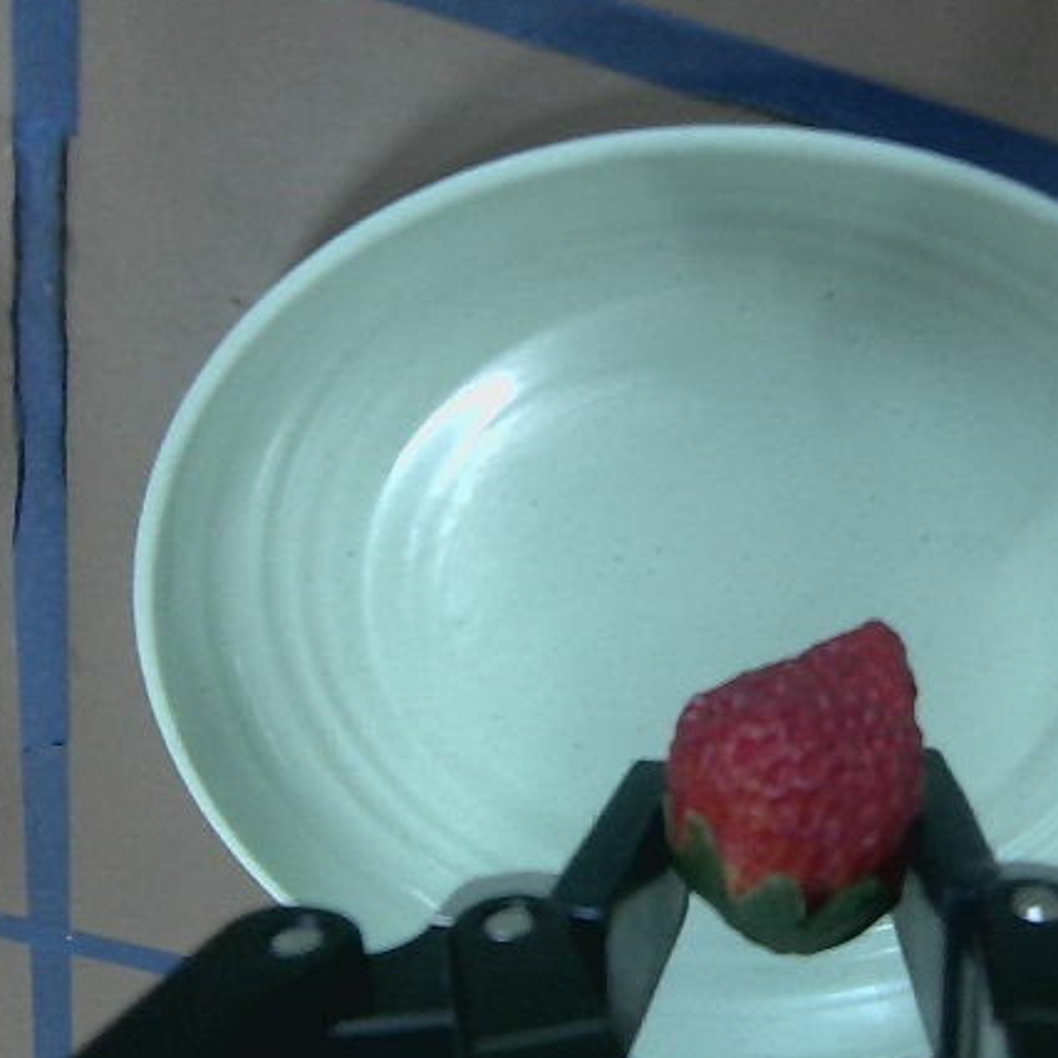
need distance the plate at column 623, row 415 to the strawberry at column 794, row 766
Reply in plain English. A string stretched from the plate at column 623, row 415 to the strawberry at column 794, row 766 would measure 7.7 cm.
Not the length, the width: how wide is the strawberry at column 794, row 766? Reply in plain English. The strawberry at column 794, row 766 is approximately 3.2 cm in width.
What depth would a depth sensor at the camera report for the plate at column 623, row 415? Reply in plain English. The range from the camera to the plate at column 623, row 415 is 18.6 cm.
